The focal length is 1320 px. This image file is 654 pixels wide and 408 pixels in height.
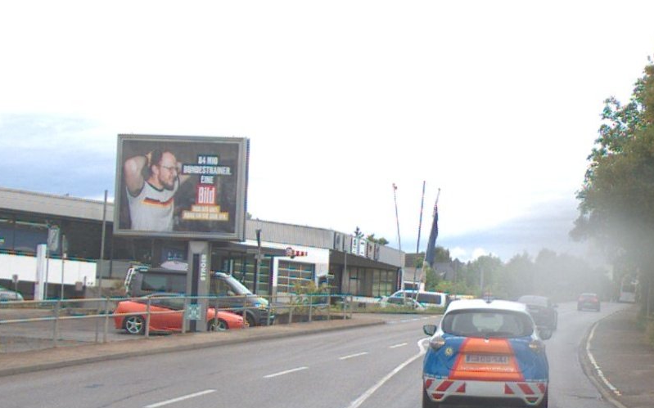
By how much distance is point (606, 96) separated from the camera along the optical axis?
71.7 metres

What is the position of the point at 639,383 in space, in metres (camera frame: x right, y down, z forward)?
(6.12, 3.34, 25.37)

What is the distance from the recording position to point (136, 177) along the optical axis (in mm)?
39230

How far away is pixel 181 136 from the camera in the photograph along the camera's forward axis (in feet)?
128

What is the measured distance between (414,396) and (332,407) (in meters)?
2.25

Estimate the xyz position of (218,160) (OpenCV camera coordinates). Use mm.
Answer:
(-3083, -1164, 38765)

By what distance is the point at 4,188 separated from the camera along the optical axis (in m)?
71.8

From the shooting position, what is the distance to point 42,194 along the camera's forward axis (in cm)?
7319

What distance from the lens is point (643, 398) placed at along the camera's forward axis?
828 inches

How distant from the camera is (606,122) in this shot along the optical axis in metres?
70.2

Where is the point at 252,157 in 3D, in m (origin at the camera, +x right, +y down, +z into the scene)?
(-2.12, -1.27, 39.08)

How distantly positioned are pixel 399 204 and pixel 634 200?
103 ft

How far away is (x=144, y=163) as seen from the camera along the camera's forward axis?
39.2m

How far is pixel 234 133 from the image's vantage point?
38686 mm

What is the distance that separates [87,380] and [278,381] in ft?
10.4

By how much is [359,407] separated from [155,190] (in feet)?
71.5
